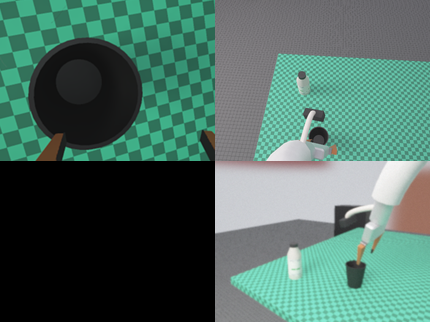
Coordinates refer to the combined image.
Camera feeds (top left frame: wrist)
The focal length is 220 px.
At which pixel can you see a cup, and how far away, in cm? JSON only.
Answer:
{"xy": [85, 93], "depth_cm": 20.6}

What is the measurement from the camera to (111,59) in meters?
0.152

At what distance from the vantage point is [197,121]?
0.238 m

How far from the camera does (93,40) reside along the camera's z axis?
12.9 centimetres

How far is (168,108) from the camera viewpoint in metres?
0.229

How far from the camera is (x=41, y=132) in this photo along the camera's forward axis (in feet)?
0.674
